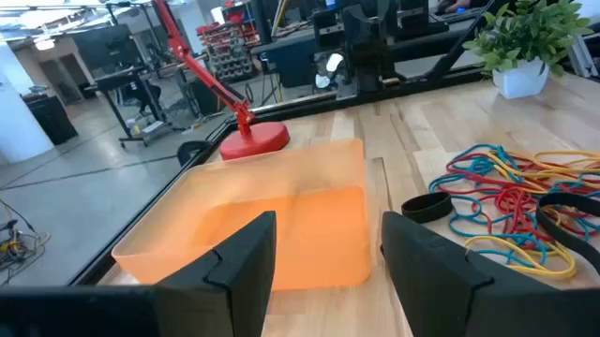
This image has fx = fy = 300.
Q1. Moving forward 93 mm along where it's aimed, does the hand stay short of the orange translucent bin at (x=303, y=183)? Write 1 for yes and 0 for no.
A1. 1

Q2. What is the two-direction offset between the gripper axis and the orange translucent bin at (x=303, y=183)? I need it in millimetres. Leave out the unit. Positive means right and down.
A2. [-10, 77]

